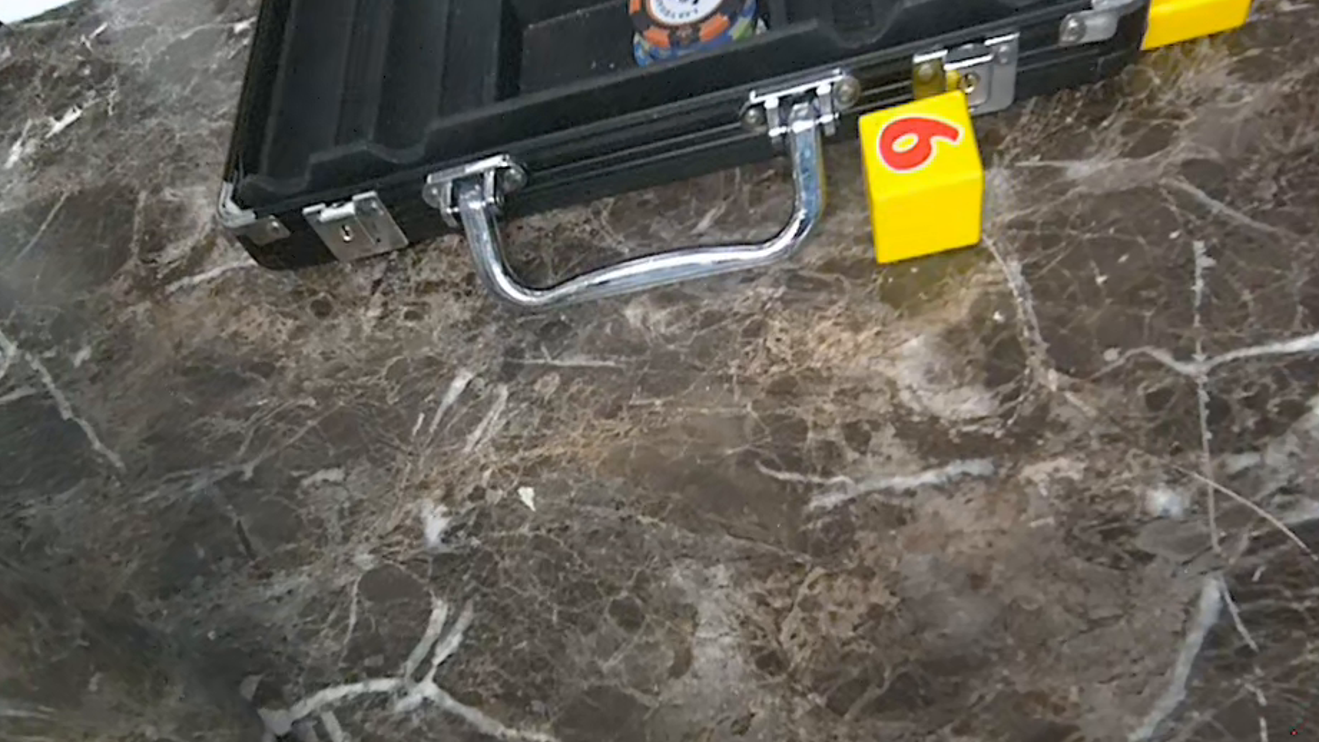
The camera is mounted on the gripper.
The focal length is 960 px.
width of the yellow cube at (918, 174): 3 cm
